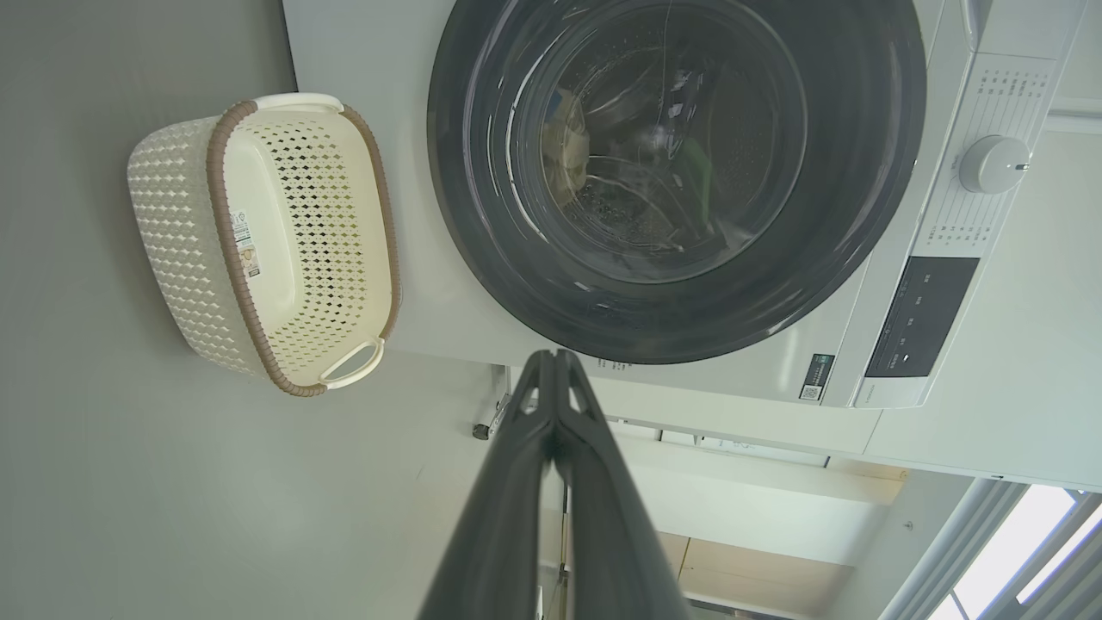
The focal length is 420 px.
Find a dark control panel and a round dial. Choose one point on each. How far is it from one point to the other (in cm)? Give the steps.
Dark control panel: at (921, 315), depth ~ 44.5 cm
Round dial: at (989, 164), depth ~ 37.4 cm
Offset across the image ~ 14.7 cm
Depth offset = 44.5 - 37.4 = 7.1 cm
Distance = sqrt(offset across the image**2 + depth offset**2) = sqrt(14.7**2 + 7.1**2) = 16.3 cm
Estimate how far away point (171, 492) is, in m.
0.411
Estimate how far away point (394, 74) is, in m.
0.451
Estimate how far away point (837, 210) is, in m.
0.390
